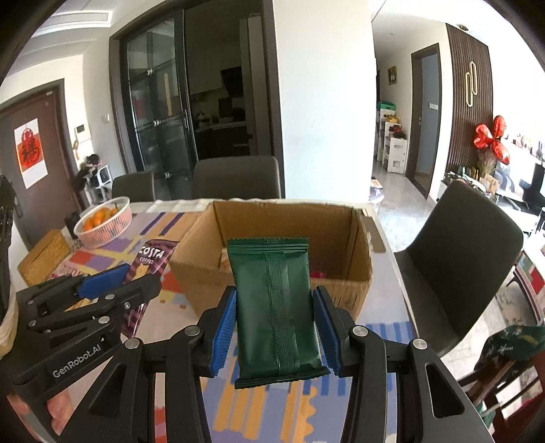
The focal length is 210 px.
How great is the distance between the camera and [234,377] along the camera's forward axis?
240 millimetres

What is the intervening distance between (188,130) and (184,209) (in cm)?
110.9

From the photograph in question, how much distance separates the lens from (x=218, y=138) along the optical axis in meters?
3.203

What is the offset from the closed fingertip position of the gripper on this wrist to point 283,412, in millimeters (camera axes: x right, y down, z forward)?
(8, 189, 66)

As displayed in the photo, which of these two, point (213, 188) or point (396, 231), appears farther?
point (396, 231)

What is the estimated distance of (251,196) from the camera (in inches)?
30.91

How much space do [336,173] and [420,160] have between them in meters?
2.459

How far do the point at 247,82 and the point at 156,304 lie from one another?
1585 mm

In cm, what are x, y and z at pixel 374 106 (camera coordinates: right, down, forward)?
(61.1, -79.3, 101.2)

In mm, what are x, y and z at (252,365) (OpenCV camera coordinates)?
(-12, 68, 94)

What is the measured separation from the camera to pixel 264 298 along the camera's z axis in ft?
0.369

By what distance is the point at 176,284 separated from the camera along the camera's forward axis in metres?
0.393

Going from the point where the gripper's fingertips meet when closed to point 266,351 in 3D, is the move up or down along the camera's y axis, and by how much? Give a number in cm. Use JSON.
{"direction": "down", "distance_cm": 2.4}

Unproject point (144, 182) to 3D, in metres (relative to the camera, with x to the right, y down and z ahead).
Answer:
(-0.601, -0.241, 0.803)

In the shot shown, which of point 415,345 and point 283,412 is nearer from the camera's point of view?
point 415,345

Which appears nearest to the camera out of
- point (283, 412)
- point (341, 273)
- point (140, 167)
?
point (283, 412)

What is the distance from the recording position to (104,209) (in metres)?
0.609

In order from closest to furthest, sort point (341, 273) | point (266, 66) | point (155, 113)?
point (341, 273) → point (266, 66) → point (155, 113)

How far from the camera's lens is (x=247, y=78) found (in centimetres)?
125.0

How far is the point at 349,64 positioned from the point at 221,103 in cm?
298.3

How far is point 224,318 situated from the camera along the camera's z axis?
88 millimetres

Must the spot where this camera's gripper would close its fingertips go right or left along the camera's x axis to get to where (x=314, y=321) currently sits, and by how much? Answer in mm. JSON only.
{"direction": "right", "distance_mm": 20}

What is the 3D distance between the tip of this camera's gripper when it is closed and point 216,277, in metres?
0.109

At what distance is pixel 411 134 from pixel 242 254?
359.8 cm

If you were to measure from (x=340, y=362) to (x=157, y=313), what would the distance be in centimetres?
37.6

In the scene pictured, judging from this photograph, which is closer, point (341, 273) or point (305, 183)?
point (341, 273)

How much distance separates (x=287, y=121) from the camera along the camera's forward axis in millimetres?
1186
